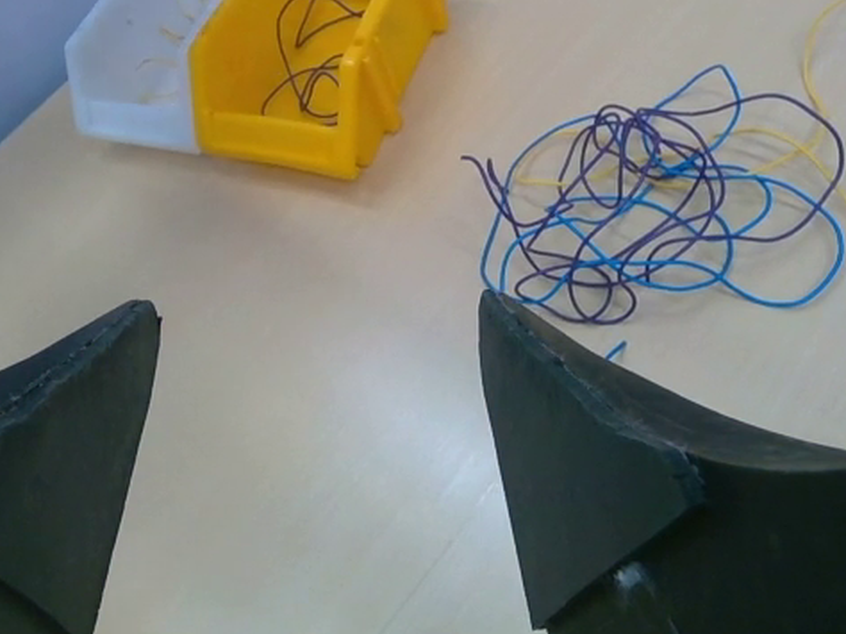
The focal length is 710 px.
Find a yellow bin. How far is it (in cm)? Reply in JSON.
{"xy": [307, 52], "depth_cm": 51.1}
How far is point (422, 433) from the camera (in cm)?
33.3
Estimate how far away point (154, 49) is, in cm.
54.6
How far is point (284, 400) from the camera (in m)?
0.369
